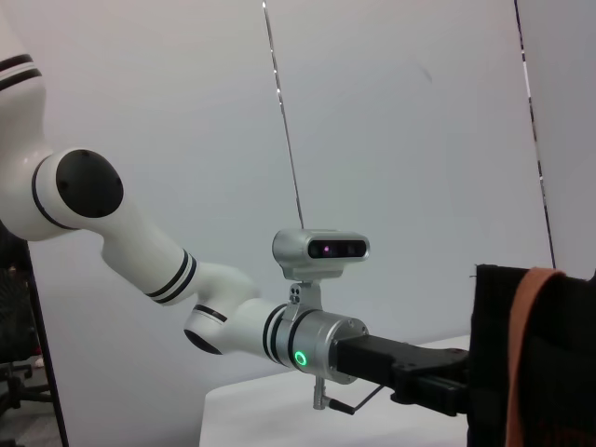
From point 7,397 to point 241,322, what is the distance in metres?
2.23

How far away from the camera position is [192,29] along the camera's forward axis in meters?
0.85

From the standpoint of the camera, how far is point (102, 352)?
2.845 ft

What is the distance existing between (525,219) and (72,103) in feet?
2.42

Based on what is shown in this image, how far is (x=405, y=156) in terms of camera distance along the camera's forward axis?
35.90 inches

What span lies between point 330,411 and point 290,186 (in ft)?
1.12

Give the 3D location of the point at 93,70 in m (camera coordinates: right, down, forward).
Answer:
(-0.308, -0.226, 0.832)

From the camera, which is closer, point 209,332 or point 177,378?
point 209,332

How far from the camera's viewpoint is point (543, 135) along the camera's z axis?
3.056ft

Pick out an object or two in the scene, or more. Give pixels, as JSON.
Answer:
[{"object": "black bag", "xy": [548, 373]}]

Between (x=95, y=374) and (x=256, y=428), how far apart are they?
28.7cm

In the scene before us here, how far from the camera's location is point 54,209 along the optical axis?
508 mm

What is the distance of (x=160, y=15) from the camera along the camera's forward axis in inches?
33.09

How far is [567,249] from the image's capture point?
948mm

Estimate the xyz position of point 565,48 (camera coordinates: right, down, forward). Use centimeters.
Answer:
(39.3, -26.5, 85.6)

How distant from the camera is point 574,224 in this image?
3.056 feet

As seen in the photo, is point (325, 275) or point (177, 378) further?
point (177, 378)

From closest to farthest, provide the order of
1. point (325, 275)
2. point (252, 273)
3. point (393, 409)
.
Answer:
point (325, 275) < point (393, 409) < point (252, 273)
